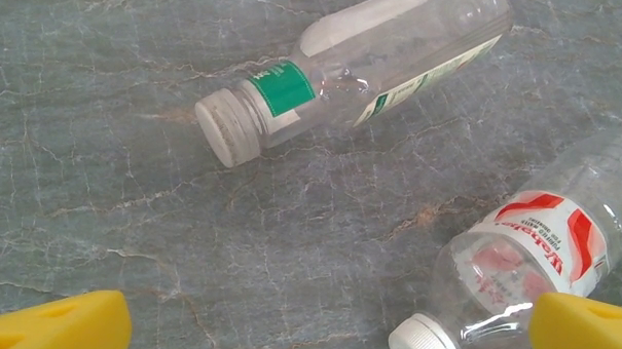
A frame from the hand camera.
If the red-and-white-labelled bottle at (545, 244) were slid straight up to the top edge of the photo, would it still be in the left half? no
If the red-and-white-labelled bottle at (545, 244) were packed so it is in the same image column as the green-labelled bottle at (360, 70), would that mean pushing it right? no
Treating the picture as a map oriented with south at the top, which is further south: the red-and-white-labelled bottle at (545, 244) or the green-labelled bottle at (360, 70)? the green-labelled bottle
